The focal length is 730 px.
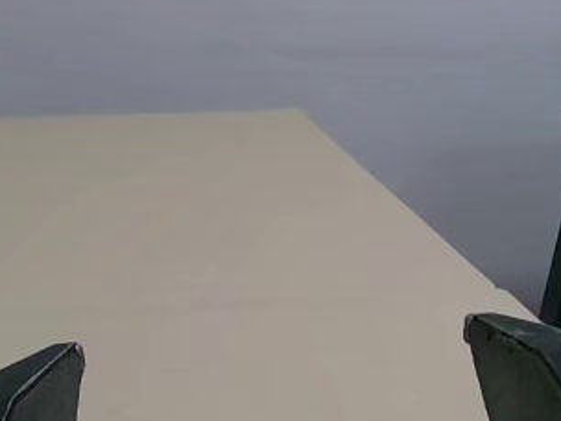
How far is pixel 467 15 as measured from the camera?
44.13 inches

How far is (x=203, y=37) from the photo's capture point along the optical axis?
1.00 meters

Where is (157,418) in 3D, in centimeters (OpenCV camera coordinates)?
(-6.0, 10.2, 34.4)

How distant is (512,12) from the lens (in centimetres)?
114.2

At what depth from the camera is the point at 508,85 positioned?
119.2cm

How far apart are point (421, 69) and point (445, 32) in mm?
59

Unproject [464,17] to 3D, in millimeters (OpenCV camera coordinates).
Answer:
(256, -270, 1120)

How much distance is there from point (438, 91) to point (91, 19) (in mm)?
524

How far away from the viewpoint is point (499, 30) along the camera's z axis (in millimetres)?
1147

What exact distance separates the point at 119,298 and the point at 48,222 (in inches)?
6.09

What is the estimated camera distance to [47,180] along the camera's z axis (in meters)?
0.69

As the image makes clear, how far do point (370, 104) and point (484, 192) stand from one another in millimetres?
276

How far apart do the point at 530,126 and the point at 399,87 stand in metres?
0.25

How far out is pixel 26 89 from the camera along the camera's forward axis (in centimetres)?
93.9

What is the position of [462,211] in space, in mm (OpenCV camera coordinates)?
(296, 6, 1264)

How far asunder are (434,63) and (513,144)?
0.21m

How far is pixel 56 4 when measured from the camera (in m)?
0.92

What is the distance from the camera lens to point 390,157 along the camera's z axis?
117.1 cm
